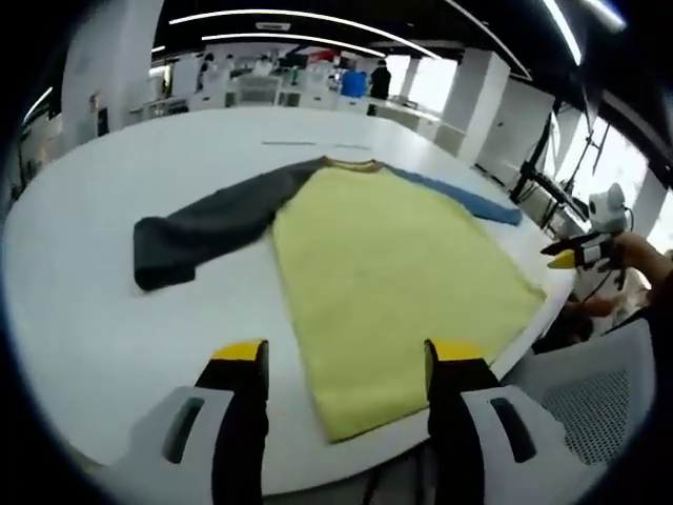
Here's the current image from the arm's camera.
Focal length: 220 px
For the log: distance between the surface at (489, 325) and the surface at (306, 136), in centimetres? 58.8 cm.
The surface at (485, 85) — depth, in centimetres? 266.2 cm.
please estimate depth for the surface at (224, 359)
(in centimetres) 8.1 cm.
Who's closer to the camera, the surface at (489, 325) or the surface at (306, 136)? The surface at (489, 325).
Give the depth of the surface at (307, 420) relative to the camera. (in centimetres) 11.9 cm.
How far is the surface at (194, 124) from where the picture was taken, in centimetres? 55.1 cm.
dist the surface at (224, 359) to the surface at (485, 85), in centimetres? 477.3 cm.
